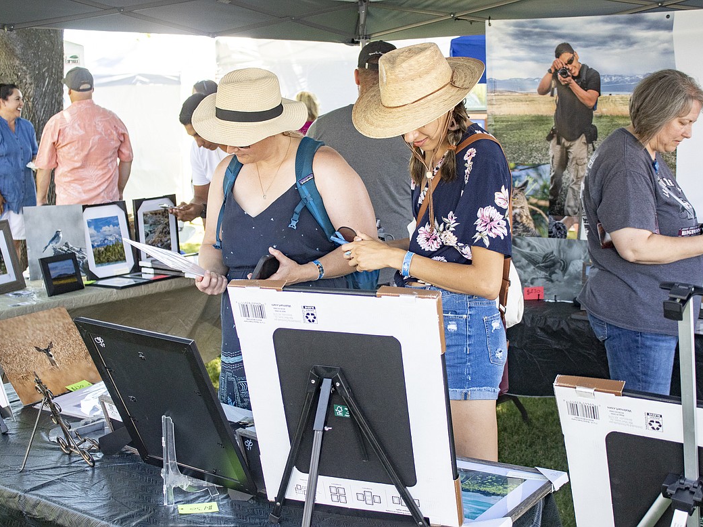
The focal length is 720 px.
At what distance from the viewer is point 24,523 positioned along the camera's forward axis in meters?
1.48

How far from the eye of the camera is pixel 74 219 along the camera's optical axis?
135 inches

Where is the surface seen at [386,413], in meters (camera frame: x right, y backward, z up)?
(0.06, -1.15, -0.24)

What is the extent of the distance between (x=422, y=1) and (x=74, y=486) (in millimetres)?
4071

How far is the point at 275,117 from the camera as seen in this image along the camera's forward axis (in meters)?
2.01

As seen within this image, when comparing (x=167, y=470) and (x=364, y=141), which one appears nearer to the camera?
(x=167, y=470)

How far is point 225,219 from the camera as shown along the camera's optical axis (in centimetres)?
209

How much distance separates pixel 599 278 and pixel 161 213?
226cm

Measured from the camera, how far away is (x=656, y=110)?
210 centimetres

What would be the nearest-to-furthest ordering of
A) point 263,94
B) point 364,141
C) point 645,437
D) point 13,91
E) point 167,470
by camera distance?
point 645,437 < point 167,470 < point 263,94 < point 364,141 < point 13,91

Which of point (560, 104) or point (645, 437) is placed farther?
point (560, 104)

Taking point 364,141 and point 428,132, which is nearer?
point 428,132

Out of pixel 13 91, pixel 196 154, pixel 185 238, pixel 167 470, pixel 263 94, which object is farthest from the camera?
pixel 185 238

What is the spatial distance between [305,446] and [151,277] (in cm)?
249

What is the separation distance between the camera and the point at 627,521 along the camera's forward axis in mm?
1169

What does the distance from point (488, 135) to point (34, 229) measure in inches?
95.1

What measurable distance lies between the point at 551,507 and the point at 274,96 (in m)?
1.30

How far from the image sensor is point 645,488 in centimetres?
113

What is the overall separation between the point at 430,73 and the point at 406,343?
2.71 feet

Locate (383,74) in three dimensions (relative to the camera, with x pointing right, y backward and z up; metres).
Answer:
(0.08, -1.75, 0.46)

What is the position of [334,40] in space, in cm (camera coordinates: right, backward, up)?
(-14, -569, 175)

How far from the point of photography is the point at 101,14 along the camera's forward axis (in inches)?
173

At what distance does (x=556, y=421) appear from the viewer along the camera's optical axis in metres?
3.78
